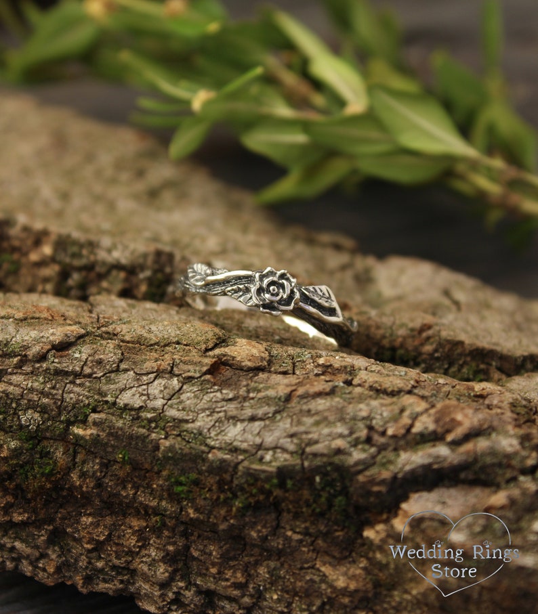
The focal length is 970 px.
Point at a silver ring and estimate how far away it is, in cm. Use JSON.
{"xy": [274, 296], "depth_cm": 10.7}
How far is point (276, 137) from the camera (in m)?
0.14
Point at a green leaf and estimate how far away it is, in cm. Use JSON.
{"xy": [419, 124], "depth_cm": 12.8}
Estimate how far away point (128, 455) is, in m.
0.10
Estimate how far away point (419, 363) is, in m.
0.11
